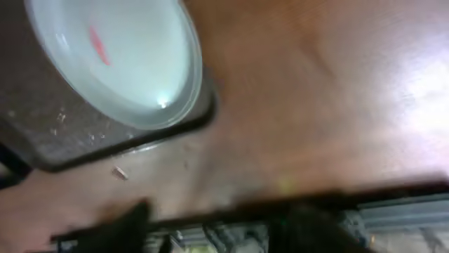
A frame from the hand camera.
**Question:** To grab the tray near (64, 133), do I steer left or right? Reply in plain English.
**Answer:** Left.

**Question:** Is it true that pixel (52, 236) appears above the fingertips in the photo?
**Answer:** No.

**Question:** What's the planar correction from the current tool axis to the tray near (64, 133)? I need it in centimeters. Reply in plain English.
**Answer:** Go 25.6cm to the left and 9.1cm down.

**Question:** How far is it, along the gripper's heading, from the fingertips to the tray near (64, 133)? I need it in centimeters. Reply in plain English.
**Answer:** Approx. 25.1cm.

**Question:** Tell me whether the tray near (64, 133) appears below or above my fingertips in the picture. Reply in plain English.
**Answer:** In the picture, the tray near (64, 133) is above the fingertips.

